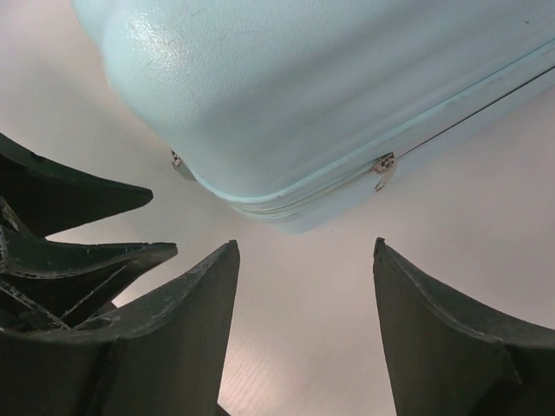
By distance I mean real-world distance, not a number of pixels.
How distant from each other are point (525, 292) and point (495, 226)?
0.06m

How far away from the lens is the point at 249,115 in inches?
4.94

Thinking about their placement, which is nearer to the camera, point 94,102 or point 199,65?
point 199,65

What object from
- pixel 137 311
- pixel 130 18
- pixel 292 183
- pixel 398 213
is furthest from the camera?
pixel 398 213

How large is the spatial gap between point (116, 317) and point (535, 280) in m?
0.32

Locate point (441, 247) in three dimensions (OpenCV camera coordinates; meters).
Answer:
(0.141, 0.034, 0.309)

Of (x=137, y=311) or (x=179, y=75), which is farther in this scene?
(x=179, y=75)

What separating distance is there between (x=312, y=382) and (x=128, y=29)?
0.944 feet

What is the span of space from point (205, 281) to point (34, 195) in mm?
179

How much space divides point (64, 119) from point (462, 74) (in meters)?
0.40

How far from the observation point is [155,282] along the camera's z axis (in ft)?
1.16

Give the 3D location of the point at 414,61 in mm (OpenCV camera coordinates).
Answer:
(54, -58, 143)

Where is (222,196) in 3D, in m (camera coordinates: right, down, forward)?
(-0.027, -0.006, 0.190)

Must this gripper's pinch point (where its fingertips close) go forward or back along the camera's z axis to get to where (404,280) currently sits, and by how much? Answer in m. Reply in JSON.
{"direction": "back", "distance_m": 0.049}

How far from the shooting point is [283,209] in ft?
0.67

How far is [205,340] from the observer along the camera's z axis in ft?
0.34

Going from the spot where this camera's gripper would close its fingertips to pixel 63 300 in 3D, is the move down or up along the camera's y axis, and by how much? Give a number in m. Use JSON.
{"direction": "down", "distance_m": 0.035}

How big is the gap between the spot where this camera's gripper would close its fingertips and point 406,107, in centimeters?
8.5

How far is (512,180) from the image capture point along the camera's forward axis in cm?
30.8

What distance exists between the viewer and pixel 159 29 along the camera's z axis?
0.11 metres

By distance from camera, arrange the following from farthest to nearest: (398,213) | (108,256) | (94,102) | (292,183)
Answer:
1. (94,102)
2. (398,213)
3. (108,256)
4. (292,183)

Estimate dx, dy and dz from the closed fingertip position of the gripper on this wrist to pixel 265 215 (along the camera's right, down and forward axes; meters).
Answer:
(-0.017, -0.013, 0.062)

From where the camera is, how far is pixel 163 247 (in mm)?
257

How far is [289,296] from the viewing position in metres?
0.33

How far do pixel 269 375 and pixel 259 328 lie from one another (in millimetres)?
40

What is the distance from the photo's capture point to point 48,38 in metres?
0.44
